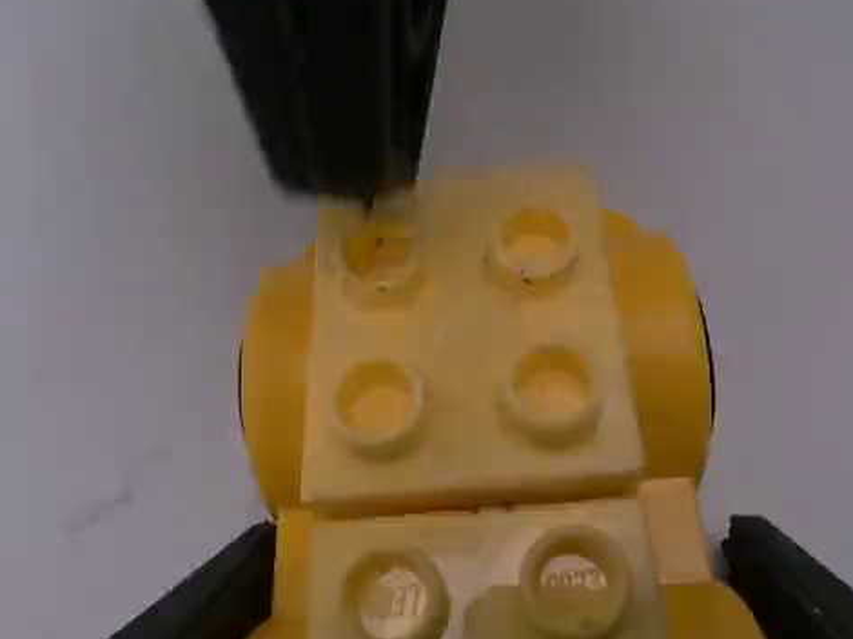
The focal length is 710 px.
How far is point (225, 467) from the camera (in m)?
0.111
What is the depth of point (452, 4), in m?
0.160
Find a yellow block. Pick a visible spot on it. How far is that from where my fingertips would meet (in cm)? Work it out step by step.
Where the fingertips would meet: pixel (511, 560), depth ≈ 9.5 cm
Yellow block: pixel (469, 378), depth ≈ 6.9 cm
Ahead = object depth - fingertip depth = 6.9 - 9.5 = -2.6 cm
Right of the fingertips ≈ -0.4 cm
Down from the fingertips ≈ -2.7 cm
Distance = √(ahead² + right² + down²) = √((-2.6)² + (-0.4)² + (-2.7)²) = 3.8 cm
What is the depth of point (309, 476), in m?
0.066
